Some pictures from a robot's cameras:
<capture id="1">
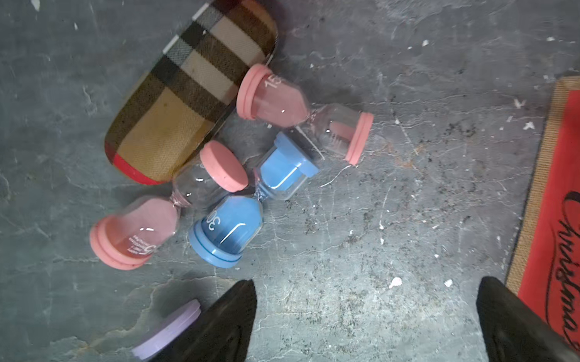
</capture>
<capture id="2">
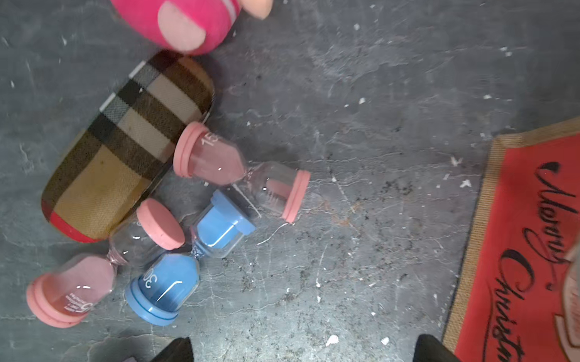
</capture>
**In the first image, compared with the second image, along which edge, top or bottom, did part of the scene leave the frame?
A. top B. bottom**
A.

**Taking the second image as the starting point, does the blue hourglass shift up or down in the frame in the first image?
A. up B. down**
A.

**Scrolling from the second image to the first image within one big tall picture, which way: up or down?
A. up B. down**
B.

